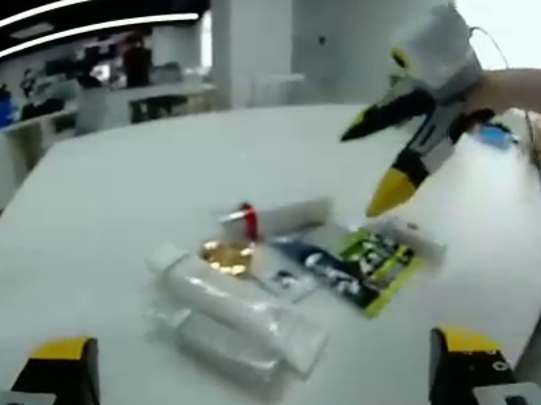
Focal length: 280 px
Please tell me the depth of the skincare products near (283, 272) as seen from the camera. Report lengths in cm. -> Close to 29.2 cm.
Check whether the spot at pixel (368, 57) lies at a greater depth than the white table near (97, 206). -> Yes.
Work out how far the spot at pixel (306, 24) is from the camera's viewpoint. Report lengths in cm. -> That's 324.7 cm.
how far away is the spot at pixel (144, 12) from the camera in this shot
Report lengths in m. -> About 3.708 m.
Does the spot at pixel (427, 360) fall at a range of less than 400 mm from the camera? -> Yes.
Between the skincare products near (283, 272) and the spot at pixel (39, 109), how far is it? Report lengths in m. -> About 2.526 m.
